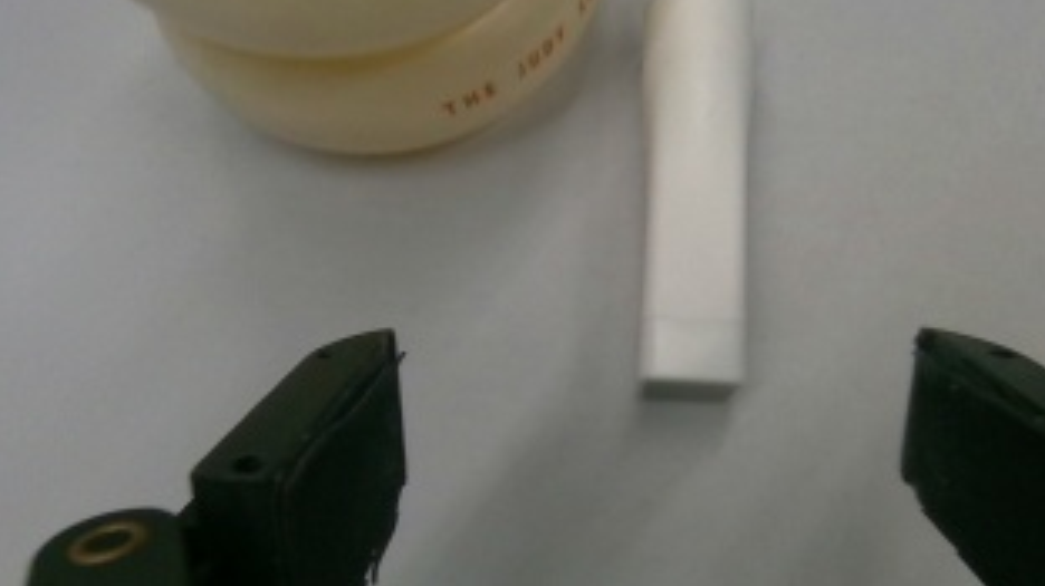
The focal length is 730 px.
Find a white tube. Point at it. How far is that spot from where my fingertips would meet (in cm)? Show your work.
Where the fingertips would meet: at (642, 373), depth ≈ 11.2 cm
White tube: at (698, 21), depth ≈ 15.0 cm
Forward = object depth - fingertip depth = 15.0 - 11.2 = 3.8 cm
Right of the fingertips ≈ 1.5 cm
Down from the fingertips ≈ -7.1 cm
Straight-line distance = √(forward² + right² + down²) = √(3.8² + 1.5² + (-7.1)²) = 8.2 cm
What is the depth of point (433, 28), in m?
0.128
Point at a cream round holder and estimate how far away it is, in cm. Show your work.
Location: (396, 102)
Edge pixels: (224, 100), (587, 18)
Size in the image = √((587 - 224)² + (100 - 18)²) = 372 px
Actual size ≈ 7.8 cm
Depth = focal length × actual size / size in the image = 730 × 7.8 / 372 = 15.3 cm
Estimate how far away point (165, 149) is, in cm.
17.3
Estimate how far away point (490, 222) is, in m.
0.163
